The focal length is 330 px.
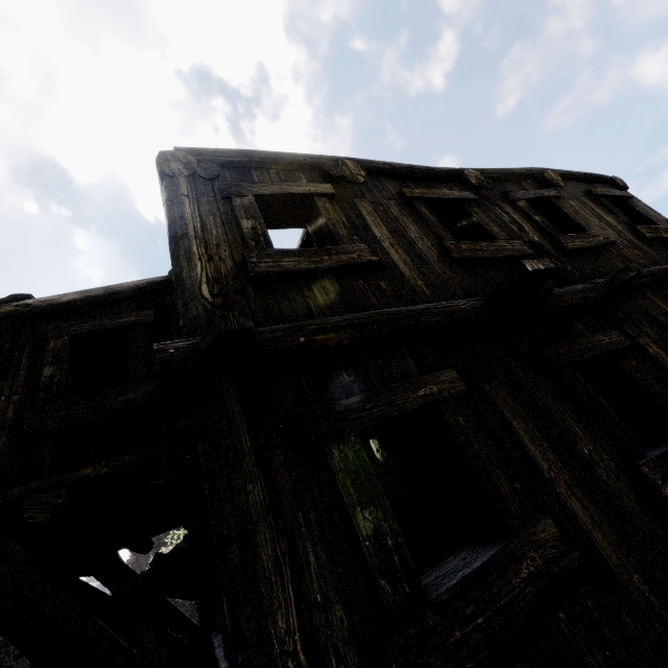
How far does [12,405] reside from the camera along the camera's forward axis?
3.83m

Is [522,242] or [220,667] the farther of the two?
[522,242]

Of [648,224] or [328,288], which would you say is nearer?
[328,288]

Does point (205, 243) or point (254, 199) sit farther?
point (254, 199)

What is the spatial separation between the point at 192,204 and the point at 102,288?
9.25 feet

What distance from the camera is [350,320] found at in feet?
8.67

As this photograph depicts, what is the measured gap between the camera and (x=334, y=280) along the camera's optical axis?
10.3 feet

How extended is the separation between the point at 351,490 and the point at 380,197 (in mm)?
3702

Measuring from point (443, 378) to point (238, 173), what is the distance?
3.21m

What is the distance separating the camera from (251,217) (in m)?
3.33

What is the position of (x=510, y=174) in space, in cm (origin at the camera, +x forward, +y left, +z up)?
(596, -316, 284)

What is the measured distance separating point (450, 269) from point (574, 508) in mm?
2447

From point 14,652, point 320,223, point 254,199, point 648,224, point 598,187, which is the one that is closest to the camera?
point 254,199

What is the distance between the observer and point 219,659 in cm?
219

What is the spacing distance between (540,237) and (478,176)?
1454 mm

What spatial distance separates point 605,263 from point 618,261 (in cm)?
34

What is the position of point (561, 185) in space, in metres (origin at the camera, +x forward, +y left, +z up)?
(6.29, -4.28, 2.80)

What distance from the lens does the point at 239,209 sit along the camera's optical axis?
3.38 m

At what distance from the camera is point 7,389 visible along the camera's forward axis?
155 inches

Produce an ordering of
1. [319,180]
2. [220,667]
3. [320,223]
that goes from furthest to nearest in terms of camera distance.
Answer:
[319,180] > [320,223] > [220,667]

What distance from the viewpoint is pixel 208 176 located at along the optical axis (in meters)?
3.63

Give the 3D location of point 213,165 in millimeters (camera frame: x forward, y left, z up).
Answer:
(3740, 1350, 1888)

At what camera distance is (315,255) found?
10.5ft
